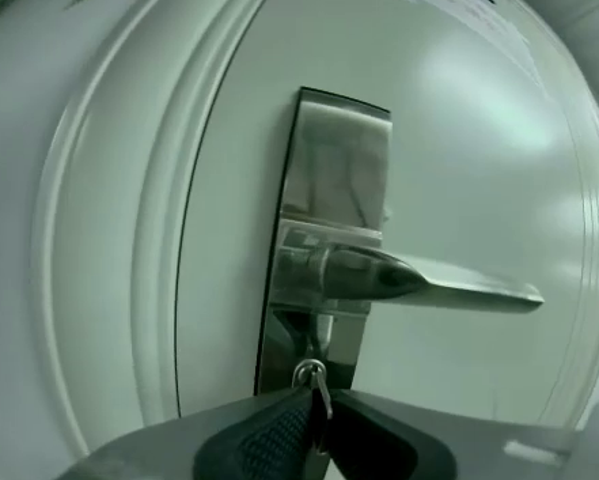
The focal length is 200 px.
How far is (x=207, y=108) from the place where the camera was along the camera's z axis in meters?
0.124

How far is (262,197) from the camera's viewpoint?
0.124m

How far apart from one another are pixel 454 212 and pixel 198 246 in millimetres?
195

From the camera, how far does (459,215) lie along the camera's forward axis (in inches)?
5.93

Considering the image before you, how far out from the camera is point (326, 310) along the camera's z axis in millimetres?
115

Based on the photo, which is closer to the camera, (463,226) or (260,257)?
(260,257)

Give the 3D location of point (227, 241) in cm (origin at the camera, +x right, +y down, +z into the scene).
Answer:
(-4.3, 0.0, 12.1)

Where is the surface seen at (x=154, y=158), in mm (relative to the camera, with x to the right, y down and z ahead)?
(-89, -54, 113)

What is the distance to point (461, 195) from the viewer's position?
0.152 m

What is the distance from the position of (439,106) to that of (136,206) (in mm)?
248

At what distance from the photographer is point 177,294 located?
0.377 ft

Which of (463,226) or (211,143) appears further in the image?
(463,226)

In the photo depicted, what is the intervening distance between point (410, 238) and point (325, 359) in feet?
0.349

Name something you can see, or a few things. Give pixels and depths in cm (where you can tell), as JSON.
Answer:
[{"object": "door handle", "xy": [428, 286]}, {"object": "lock plate", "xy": [338, 176], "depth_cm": 12.8}]

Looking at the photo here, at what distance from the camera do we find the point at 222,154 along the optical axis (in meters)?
0.124

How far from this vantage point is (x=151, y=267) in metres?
0.111
